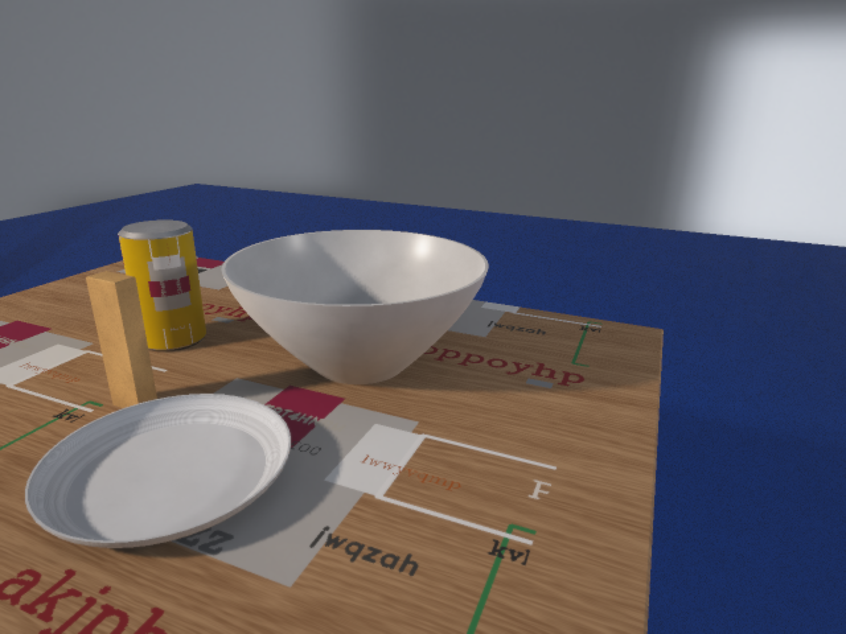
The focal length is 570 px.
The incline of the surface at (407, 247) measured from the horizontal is 67 deg.
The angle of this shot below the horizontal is 22 deg.
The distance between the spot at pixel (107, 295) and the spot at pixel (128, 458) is 12 cm.
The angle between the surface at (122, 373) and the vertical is 0 deg.
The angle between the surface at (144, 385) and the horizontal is 90 deg.
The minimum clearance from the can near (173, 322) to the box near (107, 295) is 8 cm.
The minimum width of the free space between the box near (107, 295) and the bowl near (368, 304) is 6 cm.
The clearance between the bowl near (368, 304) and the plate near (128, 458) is 5 cm.
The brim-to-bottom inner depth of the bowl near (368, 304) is 10 cm.
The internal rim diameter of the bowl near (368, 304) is 23 cm.
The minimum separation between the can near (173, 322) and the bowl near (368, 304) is 6 cm.
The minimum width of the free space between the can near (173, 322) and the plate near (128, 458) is 13 cm.
